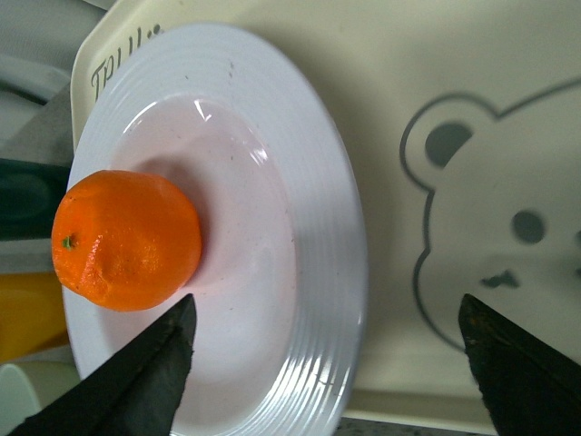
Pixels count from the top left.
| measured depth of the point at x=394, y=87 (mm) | 128 |
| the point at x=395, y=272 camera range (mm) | 129 |
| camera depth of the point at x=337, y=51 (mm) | 143 |
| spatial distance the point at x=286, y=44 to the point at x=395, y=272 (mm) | 110 |
